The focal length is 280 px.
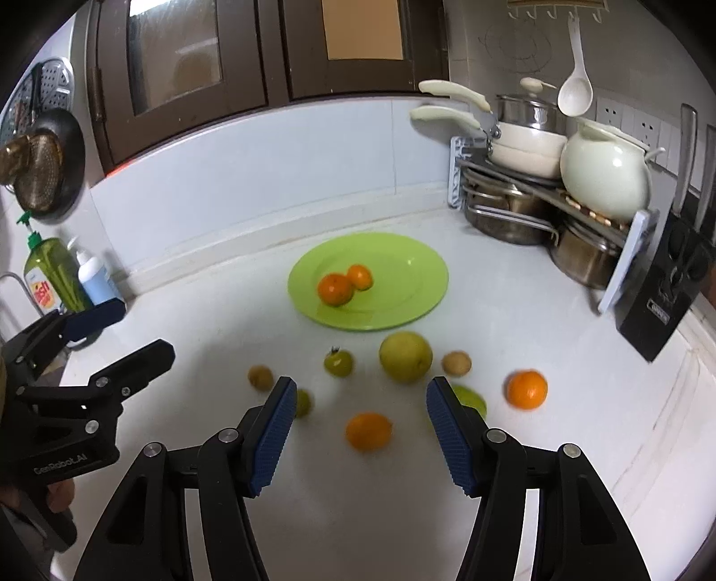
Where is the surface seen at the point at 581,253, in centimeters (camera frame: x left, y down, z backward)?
(-35.1, -8.6, -33.3)

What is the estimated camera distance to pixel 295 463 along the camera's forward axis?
210mm

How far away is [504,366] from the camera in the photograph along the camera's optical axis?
10.52 inches

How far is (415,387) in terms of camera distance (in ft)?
0.858

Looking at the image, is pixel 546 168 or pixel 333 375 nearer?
pixel 333 375

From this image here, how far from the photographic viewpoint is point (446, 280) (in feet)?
1.158

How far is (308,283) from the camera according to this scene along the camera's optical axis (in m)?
0.382

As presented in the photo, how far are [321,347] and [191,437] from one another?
0.182m

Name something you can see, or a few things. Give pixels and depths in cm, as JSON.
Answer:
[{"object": "green plate", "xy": [416, 308], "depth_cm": 32.4}, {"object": "bench", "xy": [560, 357], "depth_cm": 26.3}]

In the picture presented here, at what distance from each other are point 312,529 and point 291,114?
552 millimetres

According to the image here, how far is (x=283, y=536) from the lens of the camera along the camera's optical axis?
0.157 meters

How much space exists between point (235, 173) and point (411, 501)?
520 millimetres

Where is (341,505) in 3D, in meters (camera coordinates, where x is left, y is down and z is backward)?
(0.017, 0.161, -0.180)

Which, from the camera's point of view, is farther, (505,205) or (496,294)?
(505,205)

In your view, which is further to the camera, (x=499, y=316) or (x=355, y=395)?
(x=499, y=316)

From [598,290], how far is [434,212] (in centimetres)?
37.9

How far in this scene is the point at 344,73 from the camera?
396 millimetres

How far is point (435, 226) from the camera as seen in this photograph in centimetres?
51.8
